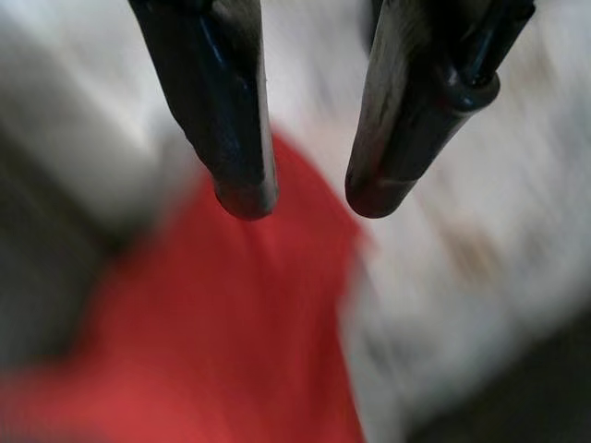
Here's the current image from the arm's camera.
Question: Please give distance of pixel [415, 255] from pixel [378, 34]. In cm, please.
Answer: 79.2 cm

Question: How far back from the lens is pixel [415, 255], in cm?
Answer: 82.2 cm

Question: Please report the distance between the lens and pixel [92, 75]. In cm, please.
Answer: 58.7 cm

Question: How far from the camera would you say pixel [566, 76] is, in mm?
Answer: 789 mm

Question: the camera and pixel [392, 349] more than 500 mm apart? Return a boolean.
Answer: true

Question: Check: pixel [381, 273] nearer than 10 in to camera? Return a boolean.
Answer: false

